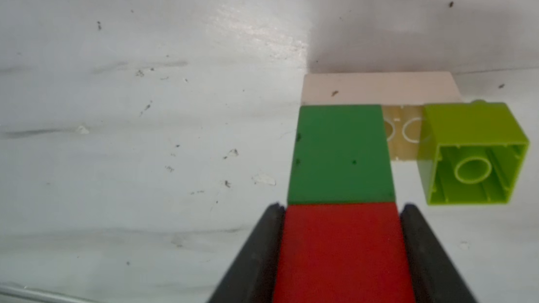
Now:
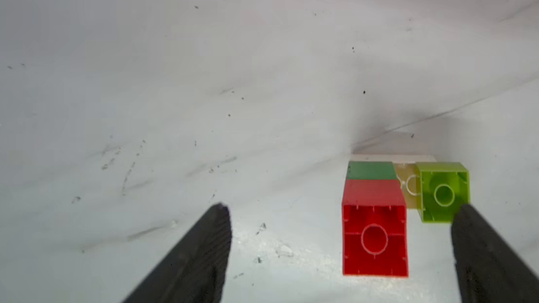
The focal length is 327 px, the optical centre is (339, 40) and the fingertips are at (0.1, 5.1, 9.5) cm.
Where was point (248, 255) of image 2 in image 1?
[211, 176]
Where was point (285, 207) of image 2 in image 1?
[271, 136]
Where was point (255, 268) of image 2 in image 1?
[221, 189]
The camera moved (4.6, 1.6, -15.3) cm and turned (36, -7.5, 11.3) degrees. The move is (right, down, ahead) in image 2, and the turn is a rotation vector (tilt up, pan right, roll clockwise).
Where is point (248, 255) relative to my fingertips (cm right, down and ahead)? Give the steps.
Same point in image 1: (211, 176)
Lens distortion: small
Corrected for the turn = (211, 176) rotated by (-36, 7.5, -11.3) degrees = (260, 597)
Shift in y = 597 - 255 = 342 px
Pixels from centre = 597 - 40 = 557 px
Depth = (focal length * move down - pixels from centre * move ahead) / shift = (327 * 1.6 - 557 * (-15.3)) / 342 = (523.2 - (-8522.1)) / 342 = 9045.3 / 342 = 26.4 cm
Right of the camera ≈ -7.4 cm
Down from the camera ≈ 16.2 cm
Offset = (right, down, depth) - fingertips = (-7.4, 16.2, 26.4) - (0.1, 5.1, 9.5) = (-7.5, 11.1, 16.9) cm
Would closing now pinch that exact spot? no
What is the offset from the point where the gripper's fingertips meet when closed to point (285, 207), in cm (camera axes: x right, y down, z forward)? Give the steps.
Same point in image 1: (271, 136)
Lens distortion: small
Corrected for the turn = (271, 136) rotated by (-36, 7.5, -11.3) degrees = (350, 473)
Shift in y = 473 - 207 = 266 px
Pixels from centre = 473 - 40 = 433 px
Depth = (focal length * move down - pixels from centre * move ahead) / shift = (327 * 1.6 - 433 * (-15.3)) / 266 = (523.2 - (-6624.9)) / 266 = 7148.1 / 266 = 26.9 cm
Right of the camera ≈ -4.5 cm
Down from the camera ≈ 12.7 cm
Offset = (right, down, depth) - fingertips = (-4.5, 12.7, 26.9) - (0.1, 5.1, 9.5) = (-4.6, 7.6, 17.4) cm
Would closing now pinch that exact spot? no
